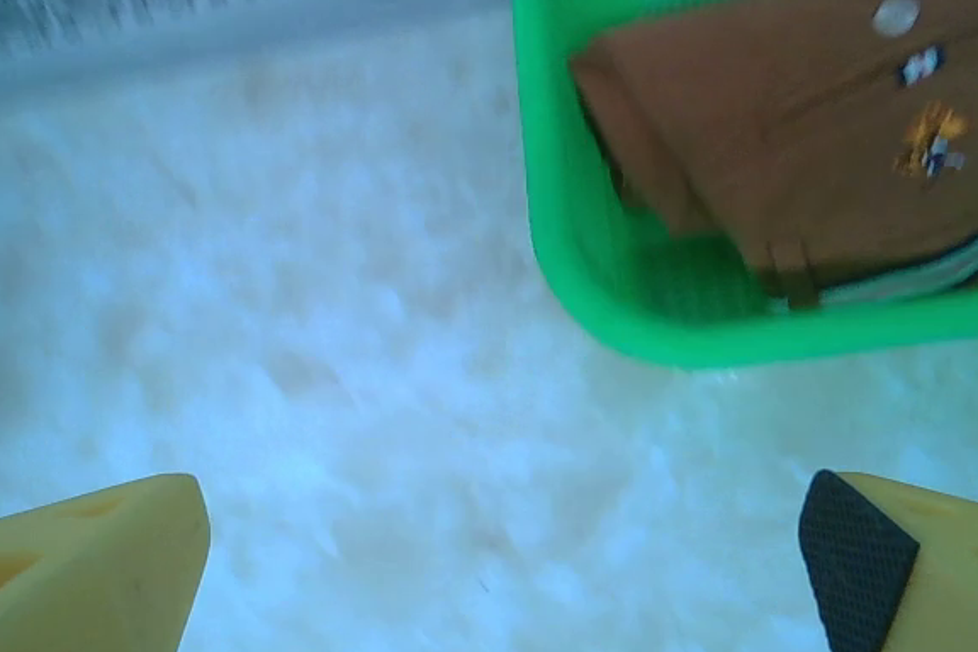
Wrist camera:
Looking at the gripper, is the small light button near (x=897, y=14) off to its left or its right? Answer: right
Looking at the gripper, is the rust-brown pants near (x=778, y=129) off to its left or its right? Answer: right
How far does the small light button near (x=897, y=14) lie from the point of view of this shot in centimeters? A rough figure will do. Answer: 27
Please estimate how far the rust-brown pants near (x=778, y=129) lies ahead of the gripper tips along its pointing axis. Answer in centimeters. A rough figure will do. Answer: 20
